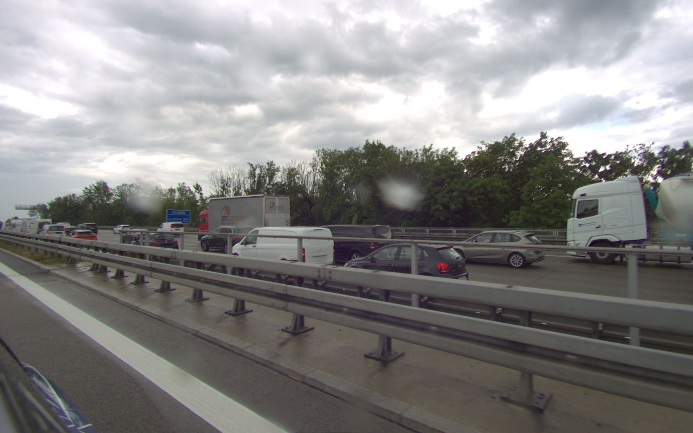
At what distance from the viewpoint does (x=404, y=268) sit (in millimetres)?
9831

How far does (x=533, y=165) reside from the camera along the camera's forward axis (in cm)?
3552

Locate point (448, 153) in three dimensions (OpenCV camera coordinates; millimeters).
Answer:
(12794, -7137, 42757)

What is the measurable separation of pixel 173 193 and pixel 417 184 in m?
49.6

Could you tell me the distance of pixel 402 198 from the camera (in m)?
40.5

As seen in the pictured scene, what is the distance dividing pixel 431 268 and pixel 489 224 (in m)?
26.9

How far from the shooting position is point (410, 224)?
3763 cm

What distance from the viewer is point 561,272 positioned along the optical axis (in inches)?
543

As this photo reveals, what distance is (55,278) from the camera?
9368 millimetres

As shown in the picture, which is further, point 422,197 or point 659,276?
point 422,197

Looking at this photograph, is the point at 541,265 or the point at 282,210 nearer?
the point at 541,265

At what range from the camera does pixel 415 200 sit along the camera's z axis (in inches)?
1430

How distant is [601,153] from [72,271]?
45416mm

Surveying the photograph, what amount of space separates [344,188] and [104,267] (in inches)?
2503

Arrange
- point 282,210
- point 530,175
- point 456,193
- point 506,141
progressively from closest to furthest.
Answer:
point 282,210 → point 456,193 → point 530,175 → point 506,141

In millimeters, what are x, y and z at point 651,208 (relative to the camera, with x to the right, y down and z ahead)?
(13249, -280, 15379)

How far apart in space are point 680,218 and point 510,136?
81.9 ft

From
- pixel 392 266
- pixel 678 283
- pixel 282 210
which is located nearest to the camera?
pixel 392 266

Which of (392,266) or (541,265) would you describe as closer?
(392,266)

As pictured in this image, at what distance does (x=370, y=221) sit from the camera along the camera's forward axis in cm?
4411

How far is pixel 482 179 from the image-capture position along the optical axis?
34.0 meters

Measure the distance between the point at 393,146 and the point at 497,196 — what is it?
2253 centimetres

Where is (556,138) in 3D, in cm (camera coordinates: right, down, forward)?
(2171, -761, 3640)
